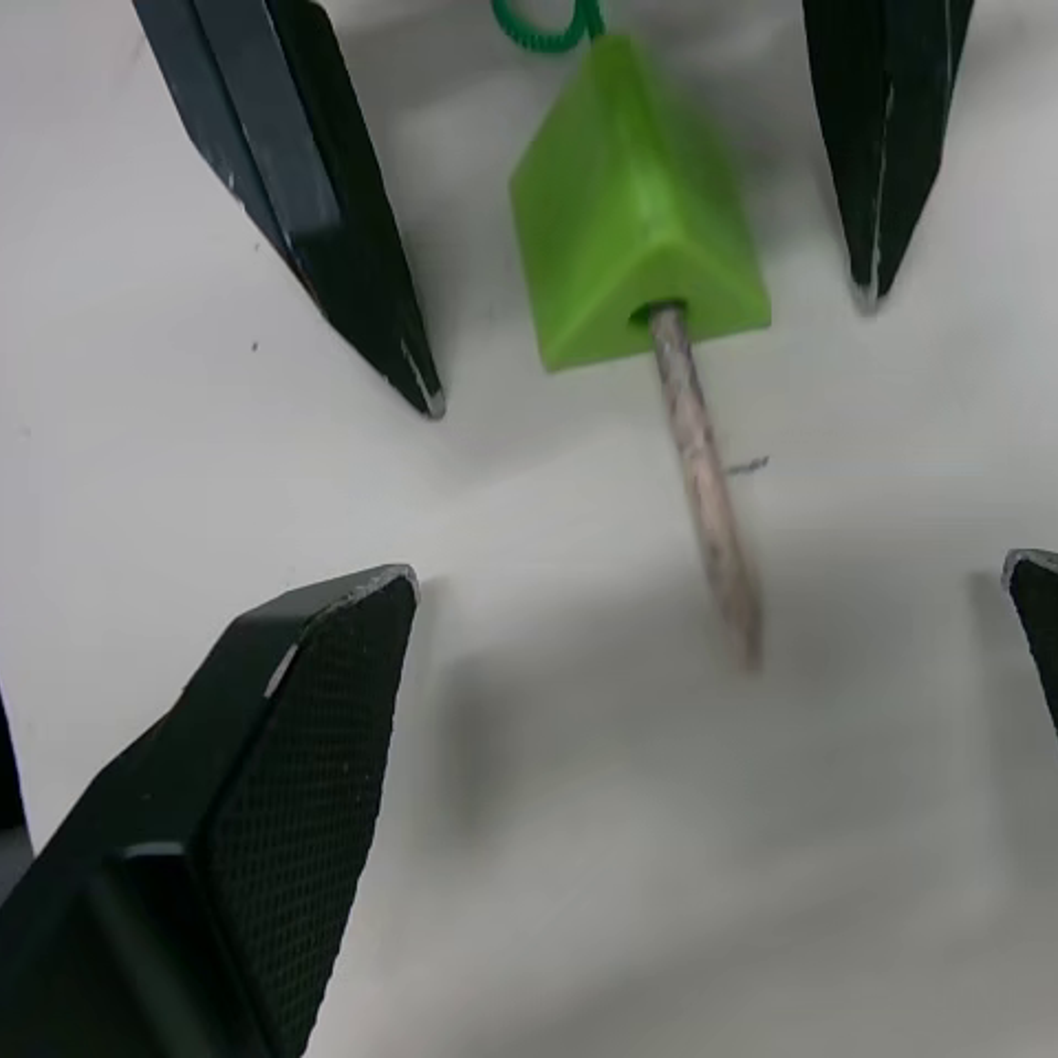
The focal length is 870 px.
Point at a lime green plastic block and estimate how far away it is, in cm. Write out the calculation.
Location: (627, 210)
Opposite edges: (595, 42), (649, 303)
Size in the image = √((649 - 595)² + (303 - 42)²) = 267 px
Actual size ≈ 3.1 cm
Distance = focal length · actual size / size in the image = 870 · 3.1 / 267 = 10.1 cm
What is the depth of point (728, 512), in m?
0.111
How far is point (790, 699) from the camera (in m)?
0.107
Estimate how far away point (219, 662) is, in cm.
6.9
